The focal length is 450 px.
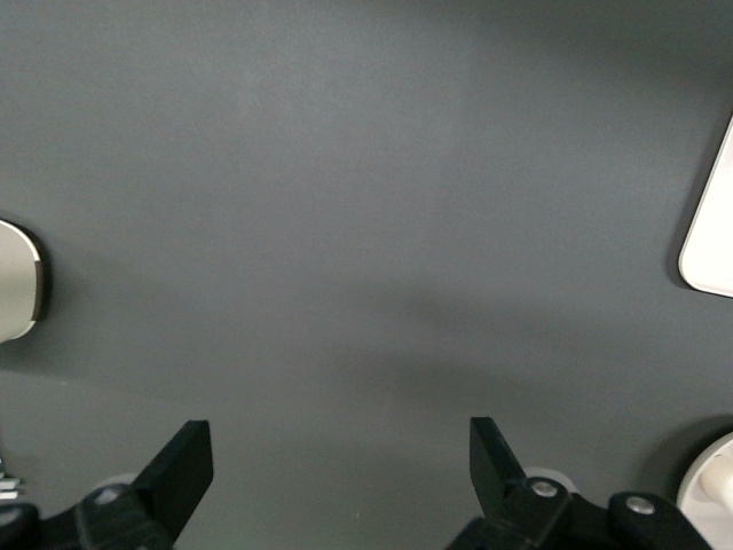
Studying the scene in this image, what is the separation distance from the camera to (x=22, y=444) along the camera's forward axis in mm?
544

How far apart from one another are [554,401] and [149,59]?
575 millimetres

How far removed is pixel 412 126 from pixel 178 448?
39.5 cm

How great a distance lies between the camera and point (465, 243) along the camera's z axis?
0.478m

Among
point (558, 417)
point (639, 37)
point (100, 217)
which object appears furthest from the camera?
point (558, 417)

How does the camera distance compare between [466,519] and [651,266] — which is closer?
[651,266]

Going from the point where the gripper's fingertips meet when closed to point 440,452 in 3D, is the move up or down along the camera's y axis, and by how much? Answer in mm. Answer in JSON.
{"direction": "down", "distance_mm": 146}

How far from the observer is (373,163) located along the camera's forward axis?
1.510 feet

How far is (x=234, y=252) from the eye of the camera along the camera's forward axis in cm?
48.4

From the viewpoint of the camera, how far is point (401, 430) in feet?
1.742

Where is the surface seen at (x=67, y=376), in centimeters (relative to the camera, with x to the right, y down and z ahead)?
(-36.0, 11.4, 52.2)

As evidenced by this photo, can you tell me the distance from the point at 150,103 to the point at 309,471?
45.3 centimetres

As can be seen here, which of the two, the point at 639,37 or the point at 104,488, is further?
the point at 639,37

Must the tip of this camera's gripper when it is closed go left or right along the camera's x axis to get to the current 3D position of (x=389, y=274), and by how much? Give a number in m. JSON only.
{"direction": "right", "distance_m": 0.032}

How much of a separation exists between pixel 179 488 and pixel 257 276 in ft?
1.232

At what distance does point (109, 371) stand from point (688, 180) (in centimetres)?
67.7

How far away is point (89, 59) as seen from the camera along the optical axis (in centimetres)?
44.1

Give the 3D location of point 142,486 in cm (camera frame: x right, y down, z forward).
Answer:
(-5.9, 5.4, 11.5)

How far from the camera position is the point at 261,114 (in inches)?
17.74

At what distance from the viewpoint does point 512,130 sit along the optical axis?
1.478 ft

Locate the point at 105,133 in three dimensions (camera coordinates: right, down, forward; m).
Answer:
(-0.274, -0.152, 0.457)

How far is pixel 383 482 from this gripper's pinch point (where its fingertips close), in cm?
42.9

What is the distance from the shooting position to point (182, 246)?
1.587 feet

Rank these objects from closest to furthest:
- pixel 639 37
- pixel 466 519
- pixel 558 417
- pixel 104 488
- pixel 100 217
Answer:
pixel 104 488, pixel 639 37, pixel 100 217, pixel 558 417, pixel 466 519

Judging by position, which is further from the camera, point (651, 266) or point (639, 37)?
point (651, 266)

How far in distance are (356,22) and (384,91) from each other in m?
0.069

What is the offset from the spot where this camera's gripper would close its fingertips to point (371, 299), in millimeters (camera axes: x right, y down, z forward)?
(12, -40, 330)
